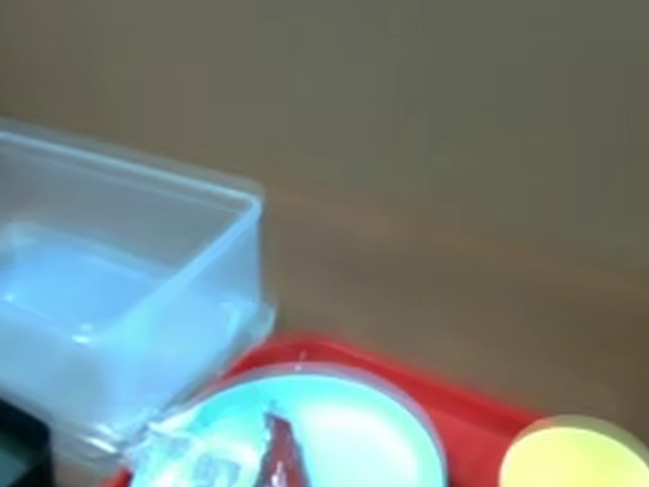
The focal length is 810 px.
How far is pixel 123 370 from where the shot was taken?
514mm

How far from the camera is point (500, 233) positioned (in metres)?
0.72

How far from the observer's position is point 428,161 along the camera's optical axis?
0.72 m

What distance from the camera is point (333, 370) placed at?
588 millimetres

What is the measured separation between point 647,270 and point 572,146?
4.93 inches

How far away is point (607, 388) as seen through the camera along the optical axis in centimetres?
56.5

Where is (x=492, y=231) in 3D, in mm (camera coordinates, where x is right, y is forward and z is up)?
(153, 726, 12)

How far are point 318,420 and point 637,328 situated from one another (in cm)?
25.8

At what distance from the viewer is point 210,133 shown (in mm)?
844

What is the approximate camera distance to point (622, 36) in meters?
0.58

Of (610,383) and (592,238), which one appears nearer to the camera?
(610,383)

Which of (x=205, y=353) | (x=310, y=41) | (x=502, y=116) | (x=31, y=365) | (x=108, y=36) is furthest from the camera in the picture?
(x=108, y=36)

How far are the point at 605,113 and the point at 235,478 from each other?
384mm

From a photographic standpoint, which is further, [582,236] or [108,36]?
[108,36]

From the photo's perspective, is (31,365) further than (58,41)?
No

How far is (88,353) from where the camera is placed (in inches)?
19.23

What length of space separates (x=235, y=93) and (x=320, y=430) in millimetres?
379

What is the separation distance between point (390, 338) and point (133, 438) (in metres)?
0.20

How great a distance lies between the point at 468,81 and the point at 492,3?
0.232ft

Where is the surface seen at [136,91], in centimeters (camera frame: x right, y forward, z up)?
(-20.0, 86.8, 16.3)

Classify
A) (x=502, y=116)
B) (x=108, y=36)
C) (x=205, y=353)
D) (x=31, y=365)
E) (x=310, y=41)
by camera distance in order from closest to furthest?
(x=31, y=365), (x=205, y=353), (x=502, y=116), (x=310, y=41), (x=108, y=36)

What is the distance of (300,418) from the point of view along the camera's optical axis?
0.56 metres

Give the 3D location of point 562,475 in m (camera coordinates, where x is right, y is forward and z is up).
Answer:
(0.126, 0.429, -0.122)
